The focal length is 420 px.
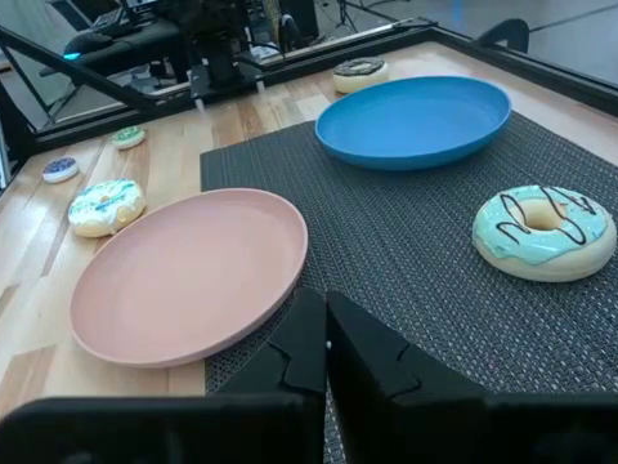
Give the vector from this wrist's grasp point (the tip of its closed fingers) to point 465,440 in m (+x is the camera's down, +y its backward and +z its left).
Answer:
(0.001, 0.069, -0.011)

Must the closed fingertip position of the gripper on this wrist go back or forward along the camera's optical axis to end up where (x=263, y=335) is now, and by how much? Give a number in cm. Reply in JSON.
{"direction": "forward", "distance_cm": 17.6}

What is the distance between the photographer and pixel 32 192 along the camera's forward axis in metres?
0.568

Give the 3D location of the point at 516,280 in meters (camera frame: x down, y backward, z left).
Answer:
(0.032, -0.285, -0.137)

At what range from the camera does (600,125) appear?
41.9cm

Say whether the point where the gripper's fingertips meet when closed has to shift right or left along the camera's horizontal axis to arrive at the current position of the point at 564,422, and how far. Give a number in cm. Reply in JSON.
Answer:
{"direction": "right", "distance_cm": 1.8}

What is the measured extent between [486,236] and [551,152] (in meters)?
0.166

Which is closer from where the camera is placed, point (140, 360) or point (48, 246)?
point (140, 360)

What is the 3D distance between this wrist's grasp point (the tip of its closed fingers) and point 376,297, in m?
0.193

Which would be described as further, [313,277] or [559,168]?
[559,168]

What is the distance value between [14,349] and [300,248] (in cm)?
24.5

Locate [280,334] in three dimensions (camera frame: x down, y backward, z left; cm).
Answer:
(1.9, -7.8, 0.6)

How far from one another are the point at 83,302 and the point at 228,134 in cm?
34.0

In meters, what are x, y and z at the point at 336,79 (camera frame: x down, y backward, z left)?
(-0.217, -0.600, -0.038)

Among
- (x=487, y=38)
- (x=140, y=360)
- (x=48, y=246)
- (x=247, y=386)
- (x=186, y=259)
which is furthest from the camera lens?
(x=487, y=38)

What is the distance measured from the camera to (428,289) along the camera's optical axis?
29.3cm

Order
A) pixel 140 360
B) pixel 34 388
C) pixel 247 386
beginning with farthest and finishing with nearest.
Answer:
pixel 34 388, pixel 140 360, pixel 247 386

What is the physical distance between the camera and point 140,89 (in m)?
0.715

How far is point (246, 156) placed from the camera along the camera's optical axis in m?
0.519

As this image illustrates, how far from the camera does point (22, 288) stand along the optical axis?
389mm

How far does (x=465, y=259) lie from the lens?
0.309 m

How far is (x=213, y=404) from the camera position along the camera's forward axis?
0.112ft

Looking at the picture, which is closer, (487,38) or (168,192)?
(168,192)

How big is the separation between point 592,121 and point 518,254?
0.246 m

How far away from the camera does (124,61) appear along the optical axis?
1.003 m

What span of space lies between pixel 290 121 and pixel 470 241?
33.6cm

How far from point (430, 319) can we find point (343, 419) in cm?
20.2
